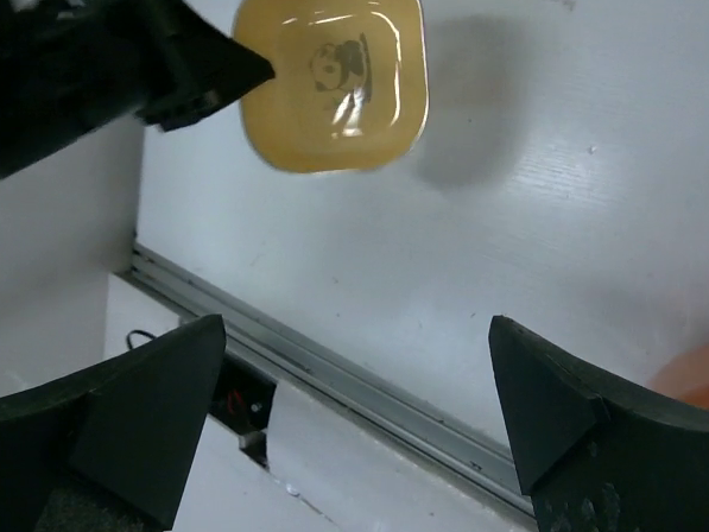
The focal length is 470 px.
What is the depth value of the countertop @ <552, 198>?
38.3 cm.

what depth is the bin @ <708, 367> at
31.9 cm.

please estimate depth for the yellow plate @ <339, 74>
36.0 cm.

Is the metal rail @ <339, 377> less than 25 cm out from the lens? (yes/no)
No.

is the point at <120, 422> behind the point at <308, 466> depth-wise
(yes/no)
No.

